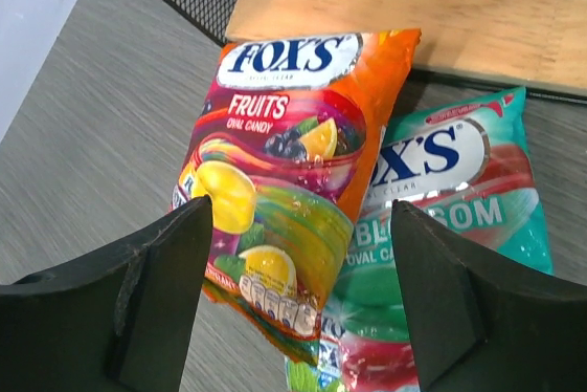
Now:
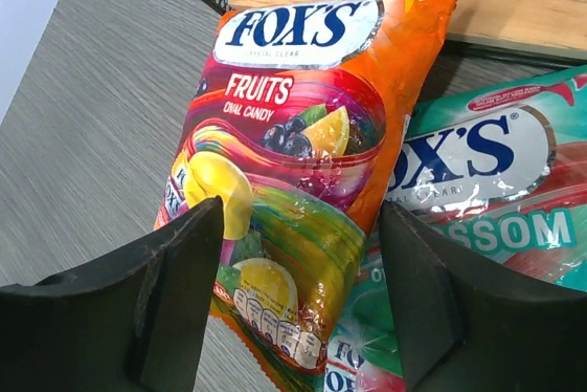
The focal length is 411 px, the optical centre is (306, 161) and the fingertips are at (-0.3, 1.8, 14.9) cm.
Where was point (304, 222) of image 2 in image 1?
[301, 213]
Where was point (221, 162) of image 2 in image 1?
[226, 169]
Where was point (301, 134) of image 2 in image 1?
[298, 141]
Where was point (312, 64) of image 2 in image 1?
[304, 85]
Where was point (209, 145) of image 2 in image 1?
[215, 155]
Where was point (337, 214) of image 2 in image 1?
[328, 205]
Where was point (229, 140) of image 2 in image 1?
[233, 150]
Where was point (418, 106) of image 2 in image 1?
[390, 120]
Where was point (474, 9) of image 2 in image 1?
[434, 44]
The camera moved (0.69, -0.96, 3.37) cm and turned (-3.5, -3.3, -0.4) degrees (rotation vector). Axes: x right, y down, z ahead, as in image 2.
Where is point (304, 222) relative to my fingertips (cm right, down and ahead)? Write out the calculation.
Same point in image 1: (301, 213)
Lens distortion: small
Without the rotation = (301, 213) rotated by (3.5, 3.3, 0.4) degrees = (324, 188)
Parallax in y = 188 - 222 = -34 px
Pixels from centre = 188 - 161 = 27 px
Depth = (focal length * move down - pixels from centre * move ahead) / parallax = (411 * (-0.96) - 27 * 3.37) / (-34) = (-394.56 - 90.99) / (-34) = -485.55 / (-34) = 14.3 cm
Right of the camera = (x - centre x) * depth / focal length = (304 - 306) * 14.3 / 411 = -0.1 cm
Down from the camera = (y - centre y) * depth / focal length = (222 - 161) * 14.3 / 411 = 2.1 cm
From the fingertips = (right, down, depth) - fingertips = (-0.1, 2.1, 14.3) - (-0.3, 1.8, 14.9) = (0.2, 0.3, -0.6) cm
Would closing now pinch that exact spot? yes
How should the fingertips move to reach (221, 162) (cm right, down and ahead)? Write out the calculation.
Same point in image 1: (226, 169)
Lens distortion: small
Without the rotation = (226, 169) rotated by (3.5, 3.3, 0.4) degrees = (250, 143)
Parallax in x = 250 - 221 = 29 px
Pixels from centre = 250 - 306 = -56 px
Depth = (focal length * move right - pixels from centre * move ahead) / parallax = (411 * 0.69 - (-56) * 3.37) / 29 = (283.59 - (-188.72)) / 29 = 472.31 / 29 = 16.3 cm
Right of the camera = (x - centre x) * depth / focal length = (221 - 306) * 16.3 / 411 = -3.4 cm
Down from the camera = (y - centre y) * depth / focal length = (162 - 161) * 16.3 / 411 = 0.0 cm
From the fingertips = (right, down, depth) - fingertips = (-3.4, 0.0, 16.3) - (-0.3, 1.8, 14.9) = (-3.1, -1.8, 1.4) cm
Would closing now pinch that exact spot? no
